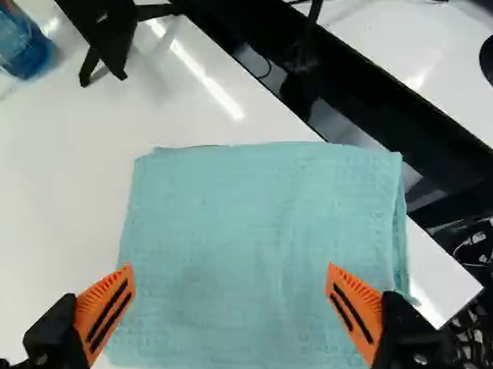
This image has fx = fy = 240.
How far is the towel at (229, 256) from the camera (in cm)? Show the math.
True size ≈ 25.3 cm
Edges: (120, 241), (408, 283)
Size in the image = √((408 − 120)² + (283 − 241)²) = 291 px
Distance = focal length × true size ÷ size in the image = 240 × 25.3 ÷ 291 = 20.9 cm
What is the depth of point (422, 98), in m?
0.227
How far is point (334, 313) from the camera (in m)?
0.187
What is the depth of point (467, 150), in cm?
22.2
